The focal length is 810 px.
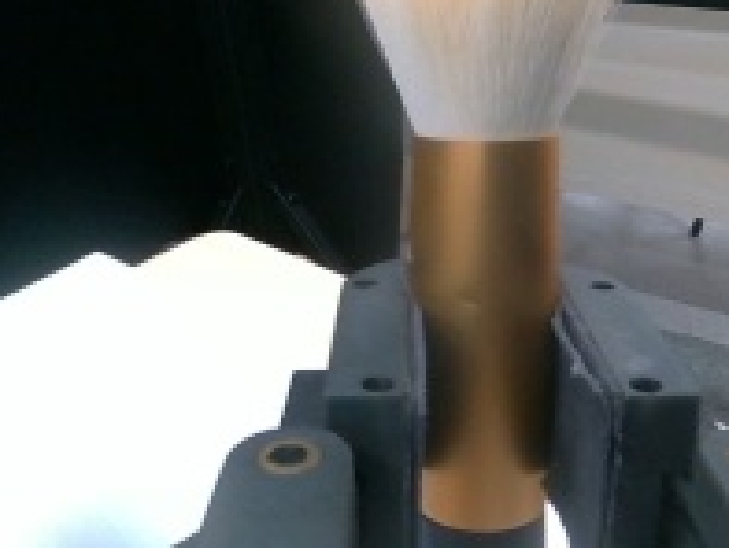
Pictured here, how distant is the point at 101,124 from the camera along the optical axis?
1447mm

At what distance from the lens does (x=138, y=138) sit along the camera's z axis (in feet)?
4.95

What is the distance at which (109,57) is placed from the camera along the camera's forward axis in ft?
4.69

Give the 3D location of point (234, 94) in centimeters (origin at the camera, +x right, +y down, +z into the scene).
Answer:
(-24.6, -34.5, 156.5)

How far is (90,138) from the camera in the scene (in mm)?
1438

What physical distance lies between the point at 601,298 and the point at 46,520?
0.33 metres

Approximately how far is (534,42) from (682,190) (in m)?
1.47

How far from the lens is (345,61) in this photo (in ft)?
4.49

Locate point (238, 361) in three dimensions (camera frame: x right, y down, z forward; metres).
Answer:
(-0.069, 0.048, 0.450)

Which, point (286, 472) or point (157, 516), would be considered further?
point (157, 516)

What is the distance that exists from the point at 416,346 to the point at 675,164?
4.791 feet

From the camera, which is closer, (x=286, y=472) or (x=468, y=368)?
(x=286, y=472)

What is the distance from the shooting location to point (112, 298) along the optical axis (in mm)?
526

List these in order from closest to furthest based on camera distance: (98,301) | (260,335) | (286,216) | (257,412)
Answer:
(257,412) < (260,335) < (98,301) < (286,216)

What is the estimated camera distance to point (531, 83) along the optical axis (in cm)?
8.1

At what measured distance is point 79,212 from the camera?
146.0 centimetres

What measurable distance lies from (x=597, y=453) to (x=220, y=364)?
38.6cm

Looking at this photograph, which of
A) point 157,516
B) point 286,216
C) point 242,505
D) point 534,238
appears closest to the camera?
point 242,505

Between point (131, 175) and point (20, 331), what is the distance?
106.1cm

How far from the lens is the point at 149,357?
0.46 m

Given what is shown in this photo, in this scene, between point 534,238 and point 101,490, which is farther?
point 101,490

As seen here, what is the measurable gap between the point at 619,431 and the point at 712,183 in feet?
4.75

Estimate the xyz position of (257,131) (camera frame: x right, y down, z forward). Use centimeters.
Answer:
(-21.0, -28.2, 161.3)
